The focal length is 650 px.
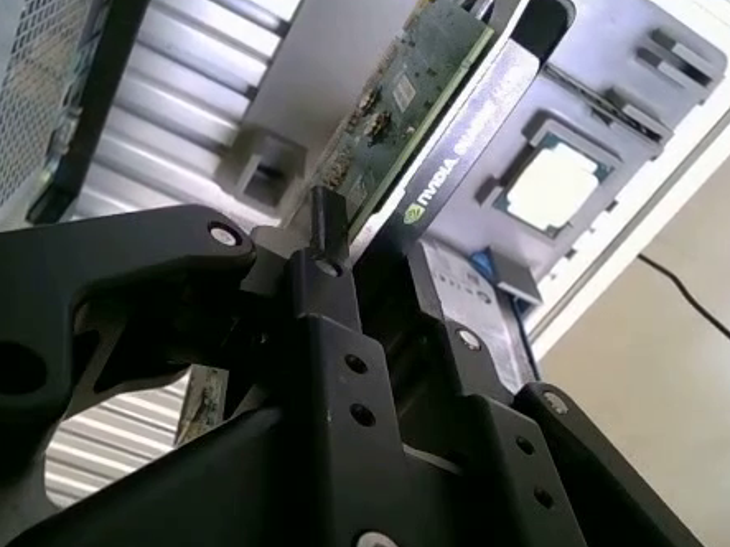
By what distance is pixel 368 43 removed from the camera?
342 millimetres

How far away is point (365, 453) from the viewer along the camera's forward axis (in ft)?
0.244

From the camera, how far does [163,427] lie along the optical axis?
0.499 meters

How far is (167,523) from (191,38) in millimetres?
323

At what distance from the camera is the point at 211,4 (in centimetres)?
33.1

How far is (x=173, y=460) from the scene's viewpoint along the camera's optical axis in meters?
0.070

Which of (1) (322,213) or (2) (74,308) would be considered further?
(1) (322,213)

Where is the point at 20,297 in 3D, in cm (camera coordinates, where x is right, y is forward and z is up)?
(-3.9, 7.2, -0.3)

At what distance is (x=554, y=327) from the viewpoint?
460mm

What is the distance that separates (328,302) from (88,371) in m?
0.038

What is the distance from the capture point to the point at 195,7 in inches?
13.04

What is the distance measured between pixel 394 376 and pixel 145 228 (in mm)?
53

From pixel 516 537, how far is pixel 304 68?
311mm

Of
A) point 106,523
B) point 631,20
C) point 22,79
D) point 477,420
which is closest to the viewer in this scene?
point 106,523

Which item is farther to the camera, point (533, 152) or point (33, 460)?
point (533, 152)

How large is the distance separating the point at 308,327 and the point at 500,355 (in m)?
0.257

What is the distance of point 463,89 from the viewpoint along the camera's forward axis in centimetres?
12.4

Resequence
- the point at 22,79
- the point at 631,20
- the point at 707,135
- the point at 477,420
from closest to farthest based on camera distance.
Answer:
the point at 477,420 → the point at 22,79 → the point at 631,20 → the point at 707,135

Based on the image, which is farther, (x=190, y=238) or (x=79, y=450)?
(x=79, y=450)

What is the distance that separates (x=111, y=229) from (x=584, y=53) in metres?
0.317

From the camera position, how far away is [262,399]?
94 millimetres

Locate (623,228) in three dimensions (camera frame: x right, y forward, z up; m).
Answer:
(0.164, 0.421, 0.029)

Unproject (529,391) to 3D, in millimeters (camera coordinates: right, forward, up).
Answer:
(28, 114, -20)
